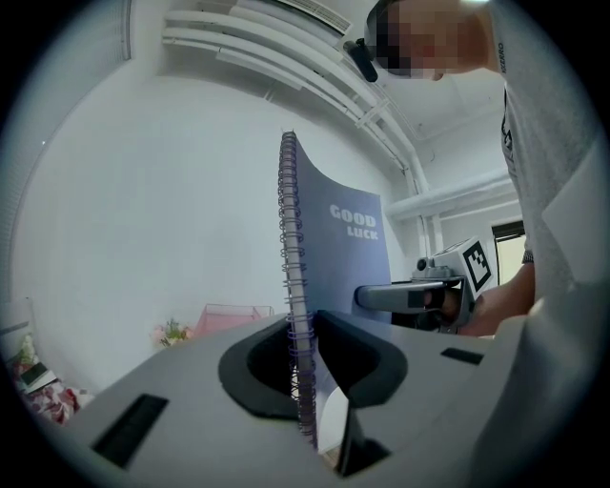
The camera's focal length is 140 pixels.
What margin of depth does the surface at column 377, row 180 have over the surface at column 268, row 253? Roughly is fine. Answer in a sentence.
Answer: The front-to-back separation from the surface at column 268, row 253 back to the surface at column 377, row 180 is 0.8 meters.
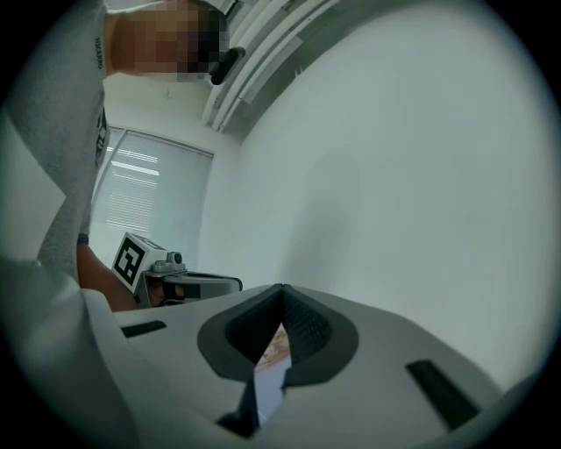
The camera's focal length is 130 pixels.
What margin of depth does the surface at column 266, row 244 have over the surface at column 344, row 181? Roughly is fine. Answer in a sentence.
Answer: The front-to-back separation from the surface at column 344, row 181 back to the surface at column 266, row 244 is 0.3 meters.
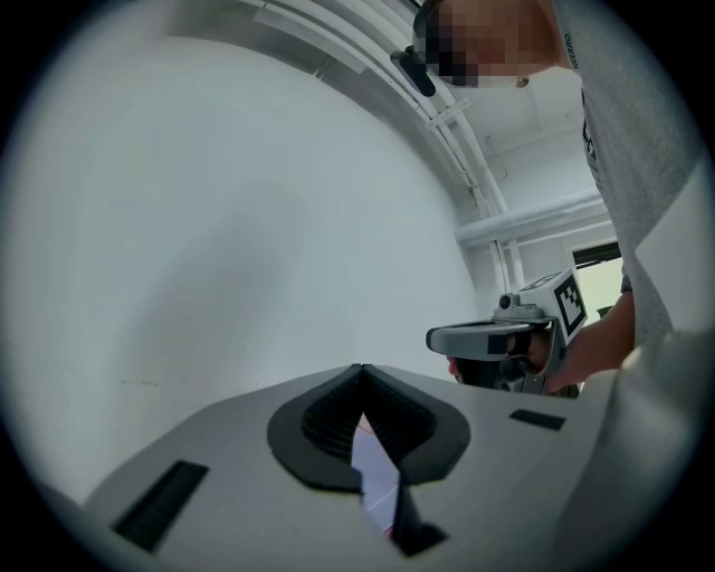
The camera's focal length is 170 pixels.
What margin of depth does the surface at column 410, row 368 have over the surface at column 266, row 184? Roughly is fine. Answer in a sentence.
Answer: The front-to-back separation from the surface at column 266, row 184 back to the surface at column 410, row 368 is 0.3 meters.
